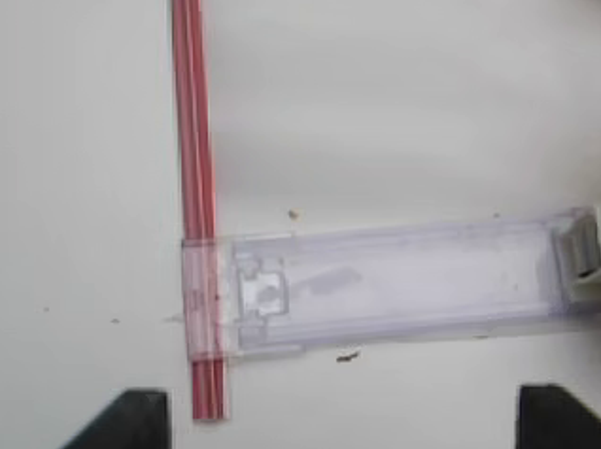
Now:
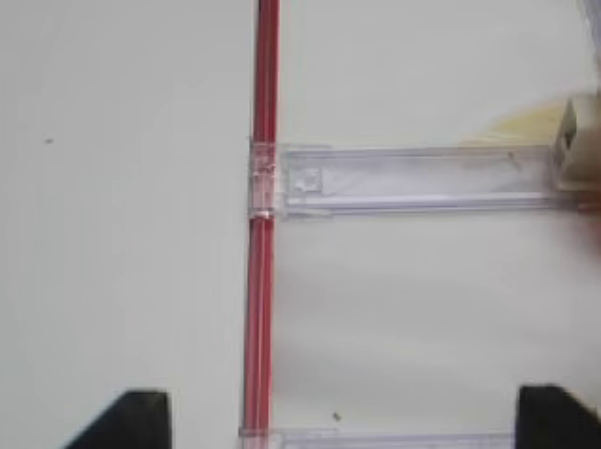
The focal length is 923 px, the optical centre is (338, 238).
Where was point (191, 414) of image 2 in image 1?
[126, 224]
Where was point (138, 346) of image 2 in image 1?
[51, 143]
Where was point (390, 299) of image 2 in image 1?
[347, 65]
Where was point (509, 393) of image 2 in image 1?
[490, 173]
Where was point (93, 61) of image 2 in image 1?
out of view
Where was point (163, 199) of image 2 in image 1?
out of view
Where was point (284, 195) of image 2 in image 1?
out of view
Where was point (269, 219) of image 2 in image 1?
out of view
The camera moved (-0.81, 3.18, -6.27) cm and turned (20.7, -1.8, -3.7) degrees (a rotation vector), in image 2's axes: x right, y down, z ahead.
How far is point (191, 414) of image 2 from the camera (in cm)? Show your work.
In image 1: (126, 224)
Lens distortion: small
Corrected for the turn = (126, 224) rotated by (-20.7, 1.8, 3.7) degrees = (135, 556)
Shift in y = 556 - 414 = 142 px
Pixels from centre = 556 - 238 = 318 px
Depth = (focal length * move down - pixels from centre * move ahead) / shift = (923 * 3.18 - 318 * (-6.27)) / 142 = (2935.14 - (-1993.86)) / 142 = 4929 / 142 = 34.7 cm
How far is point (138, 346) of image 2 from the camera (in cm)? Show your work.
In image 1: (51, 143)
Lens distortion: small
Corrected for the turn = (51, 143) rotated by (-20.7, 1.8, 3.7) degrees = (72, 463)
Shift in y = 463 - 346 = 117 px
Pixels from centre = 463 - 238 = 225 px
Depth = (focal length * move down - pixels from centre * move ahead) / shift = (923 * 3.18 - 225 * (-6.27)) / 117 = (2935.14 - (-1410.75)) / 117 = 4345.89 / 117 = 37.1 cm
